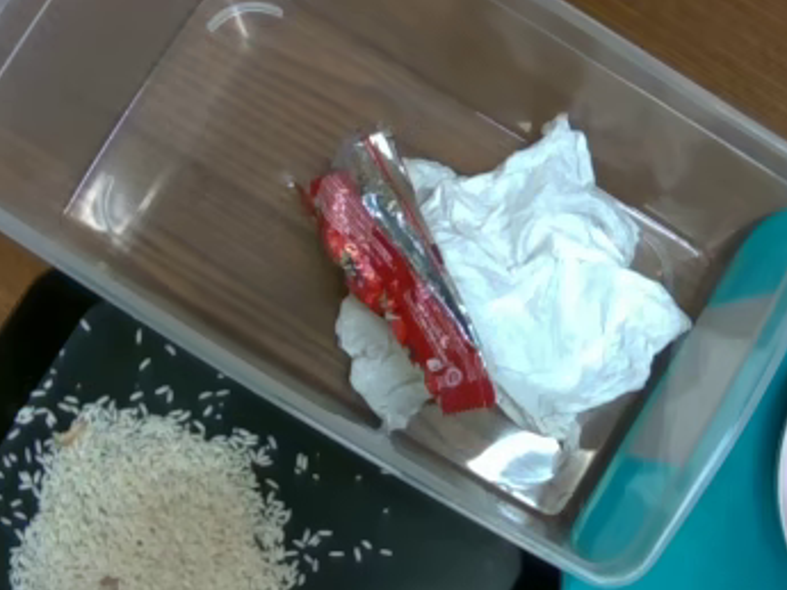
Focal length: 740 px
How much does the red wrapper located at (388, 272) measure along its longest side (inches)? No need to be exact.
Around 5 in

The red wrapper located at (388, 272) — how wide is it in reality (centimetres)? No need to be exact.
Around 4 cm

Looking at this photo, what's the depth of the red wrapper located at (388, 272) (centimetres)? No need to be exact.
Around 32 cm

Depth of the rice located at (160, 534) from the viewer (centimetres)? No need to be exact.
Around 35 cm

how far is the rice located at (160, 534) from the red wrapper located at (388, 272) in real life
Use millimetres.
Around 166 mm

